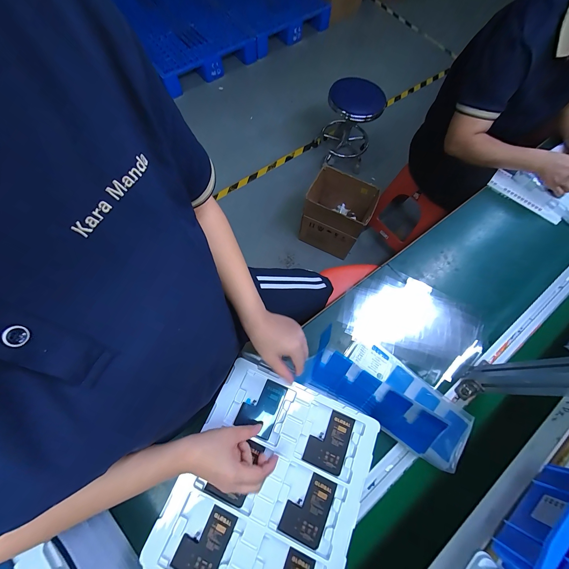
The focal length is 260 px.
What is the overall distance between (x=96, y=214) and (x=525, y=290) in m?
0.863

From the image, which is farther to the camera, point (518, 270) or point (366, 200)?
point (366, 200)

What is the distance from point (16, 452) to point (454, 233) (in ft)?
2.841

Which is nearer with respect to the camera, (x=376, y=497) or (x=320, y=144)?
(x=376, y=497)

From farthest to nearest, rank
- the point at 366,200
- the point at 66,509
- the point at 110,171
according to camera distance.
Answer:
the point at 366,200
the point at 66,509
the point at 110,171

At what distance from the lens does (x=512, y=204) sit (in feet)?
2.406

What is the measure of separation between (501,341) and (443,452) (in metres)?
0.294

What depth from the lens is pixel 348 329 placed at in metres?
0.587

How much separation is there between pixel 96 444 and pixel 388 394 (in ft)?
1.481

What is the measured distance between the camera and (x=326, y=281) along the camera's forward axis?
69.5cm

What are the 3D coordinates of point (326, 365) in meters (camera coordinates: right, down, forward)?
(0.086, 0.166, 0.526)

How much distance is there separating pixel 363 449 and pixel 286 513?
0.516ft

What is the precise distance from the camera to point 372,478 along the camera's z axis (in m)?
0.489

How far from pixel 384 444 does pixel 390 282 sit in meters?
0.350

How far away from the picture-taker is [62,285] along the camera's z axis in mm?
160

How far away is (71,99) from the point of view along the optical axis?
0.492 feet

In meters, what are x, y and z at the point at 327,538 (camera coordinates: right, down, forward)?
(0.065, 0.387, 0.389)

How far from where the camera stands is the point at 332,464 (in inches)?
16.80

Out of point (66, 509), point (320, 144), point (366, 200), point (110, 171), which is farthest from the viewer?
point (320, 144)

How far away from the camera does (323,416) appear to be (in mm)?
452

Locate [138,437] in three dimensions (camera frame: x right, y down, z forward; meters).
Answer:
(-0.145, 0.151, 0.253)

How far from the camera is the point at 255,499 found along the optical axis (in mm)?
404

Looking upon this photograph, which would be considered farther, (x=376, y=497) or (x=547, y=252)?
(x=547, y=252)
